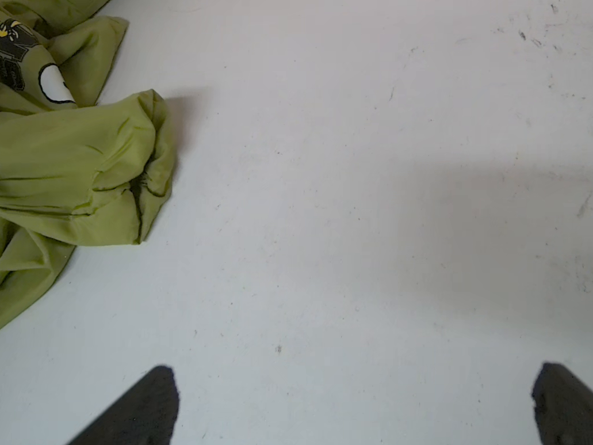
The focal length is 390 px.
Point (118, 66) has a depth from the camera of 19.2 in.
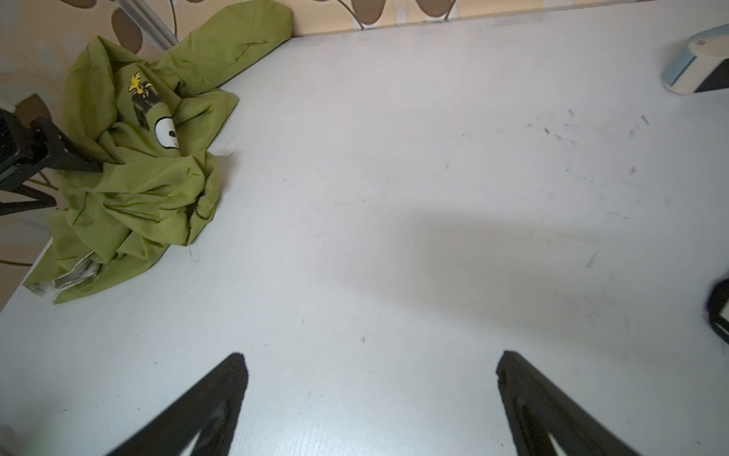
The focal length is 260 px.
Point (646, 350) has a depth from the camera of 8.3 in.
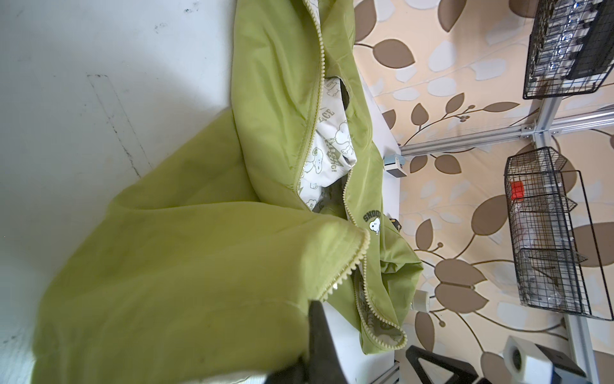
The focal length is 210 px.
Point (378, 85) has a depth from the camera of 25.6 in.
